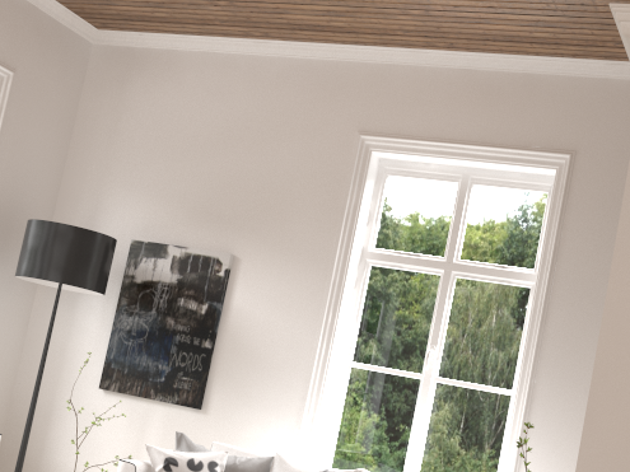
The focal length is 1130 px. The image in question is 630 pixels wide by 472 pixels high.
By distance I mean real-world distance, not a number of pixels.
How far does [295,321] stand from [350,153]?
994 millimetres

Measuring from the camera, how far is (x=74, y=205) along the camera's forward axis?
7.05 m

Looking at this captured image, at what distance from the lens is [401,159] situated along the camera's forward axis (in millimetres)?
6416

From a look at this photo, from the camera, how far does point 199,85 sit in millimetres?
6883

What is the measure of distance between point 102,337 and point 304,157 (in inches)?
64.3

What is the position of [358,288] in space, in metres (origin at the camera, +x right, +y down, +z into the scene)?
(0.25, 0.30, 6.38)

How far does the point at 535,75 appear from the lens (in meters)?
6.06

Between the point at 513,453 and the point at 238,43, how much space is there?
114 inches

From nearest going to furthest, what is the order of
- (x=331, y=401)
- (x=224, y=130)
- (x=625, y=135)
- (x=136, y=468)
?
(x=136, y=468) < (x=625, y=135) < (x=331, y=401) < (x=224, y=130)

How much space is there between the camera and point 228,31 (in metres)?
6.67

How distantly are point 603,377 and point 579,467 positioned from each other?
192 mm

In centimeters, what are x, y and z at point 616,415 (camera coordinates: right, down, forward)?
(62, 37, 227)

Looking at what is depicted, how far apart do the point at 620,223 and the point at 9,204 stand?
5.00 metres

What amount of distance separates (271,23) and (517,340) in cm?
222

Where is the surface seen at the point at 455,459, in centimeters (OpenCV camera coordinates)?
(75, 120, 598)

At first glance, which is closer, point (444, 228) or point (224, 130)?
point (444, 228)

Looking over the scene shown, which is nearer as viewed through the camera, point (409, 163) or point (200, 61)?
point (409, 163)

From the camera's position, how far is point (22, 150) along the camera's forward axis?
22.2 feet

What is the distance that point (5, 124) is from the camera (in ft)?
21.7

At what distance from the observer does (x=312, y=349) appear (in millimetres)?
6214

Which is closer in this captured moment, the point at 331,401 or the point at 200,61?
the point at 331,401

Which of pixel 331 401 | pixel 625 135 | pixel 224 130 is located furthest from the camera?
pixel 224 130

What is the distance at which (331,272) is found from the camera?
6258 millimetres
